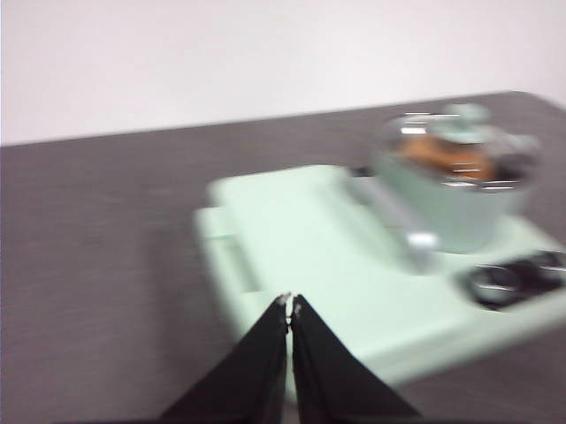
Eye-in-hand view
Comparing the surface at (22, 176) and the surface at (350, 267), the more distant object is the surface at (22, 176).
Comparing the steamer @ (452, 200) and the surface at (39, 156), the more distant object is the surface at (39, 156).
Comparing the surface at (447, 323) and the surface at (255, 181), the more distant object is the surface at (255, 181).
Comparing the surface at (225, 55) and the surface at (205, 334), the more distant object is the surface at (225, 55).
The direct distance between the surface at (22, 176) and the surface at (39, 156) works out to five centimetres.
